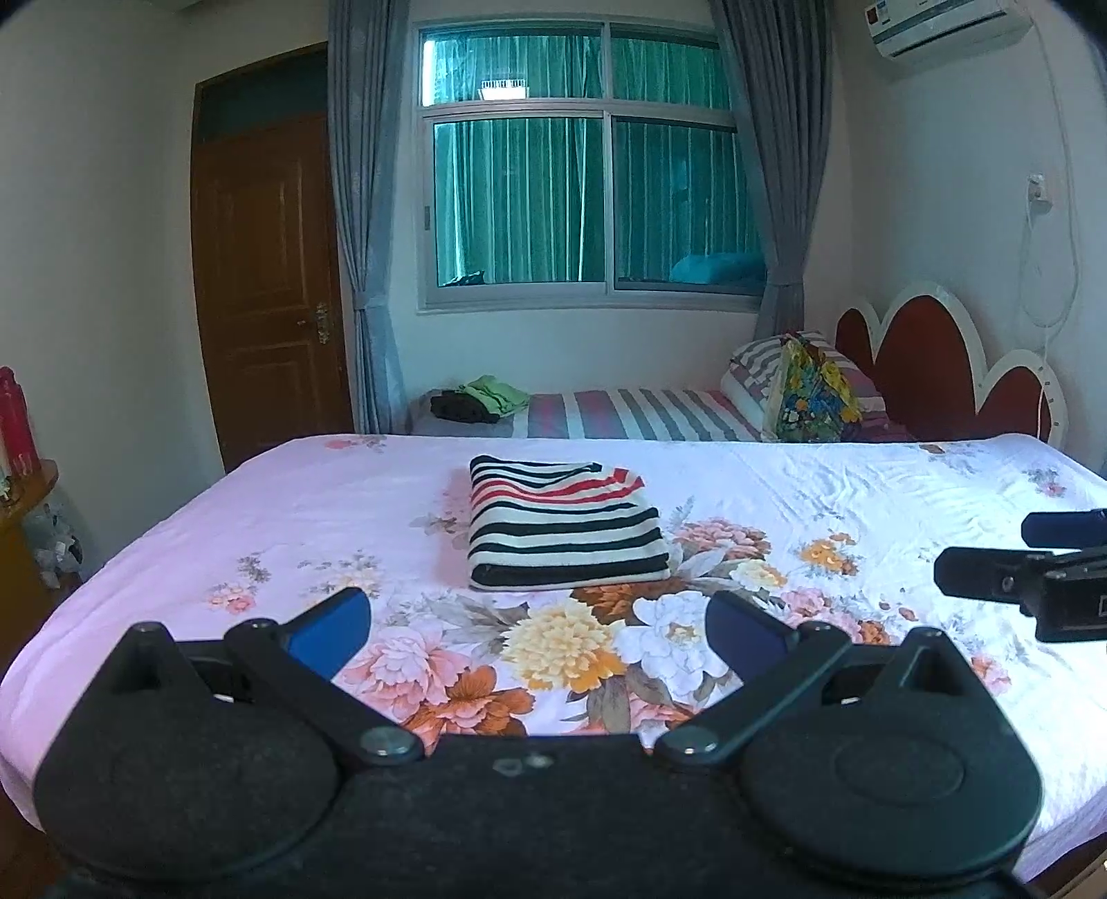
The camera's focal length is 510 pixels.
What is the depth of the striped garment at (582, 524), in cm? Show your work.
Actual size ≈ 20.7 cm
Edge pixels: (470, 522), (661, 527)
Size in the image = √((661 - 470)² + (527 - 522)²) = 191 px
Distance = focal length · actual size / size in the image = 510 · 20.7 / 191 = 55.3 cm
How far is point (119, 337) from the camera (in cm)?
162.4
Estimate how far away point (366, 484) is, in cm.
75.7
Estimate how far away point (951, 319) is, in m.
1.299
